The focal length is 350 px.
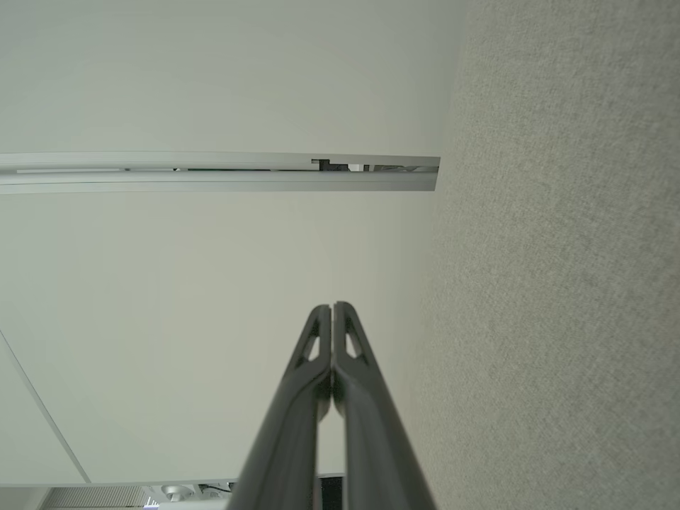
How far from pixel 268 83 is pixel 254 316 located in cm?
46.7

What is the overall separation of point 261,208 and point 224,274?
0.17 meters

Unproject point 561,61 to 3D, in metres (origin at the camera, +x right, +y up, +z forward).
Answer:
(0.124, 0.108, 0.203)

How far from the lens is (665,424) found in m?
0.12

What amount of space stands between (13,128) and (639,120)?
878 mm

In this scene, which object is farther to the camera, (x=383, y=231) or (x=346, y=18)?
(x=383, y=231)

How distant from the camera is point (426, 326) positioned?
0.41 meters

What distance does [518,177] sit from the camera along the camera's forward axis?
0.776 ft

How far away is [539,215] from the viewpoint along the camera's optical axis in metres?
0.21

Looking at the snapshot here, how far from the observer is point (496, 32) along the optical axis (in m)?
0.29

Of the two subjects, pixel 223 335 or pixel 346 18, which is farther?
pixel 223 335

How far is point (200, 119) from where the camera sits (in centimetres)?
63.7

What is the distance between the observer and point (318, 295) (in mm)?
765

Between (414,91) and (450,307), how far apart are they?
0.46 m

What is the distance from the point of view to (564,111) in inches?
7.75

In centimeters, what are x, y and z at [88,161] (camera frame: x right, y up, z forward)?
(-47.0, 17.6, 64.6)

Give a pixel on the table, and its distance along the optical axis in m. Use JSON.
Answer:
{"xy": [620, 284], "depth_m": 0.151}

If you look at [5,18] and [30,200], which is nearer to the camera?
[5,18]
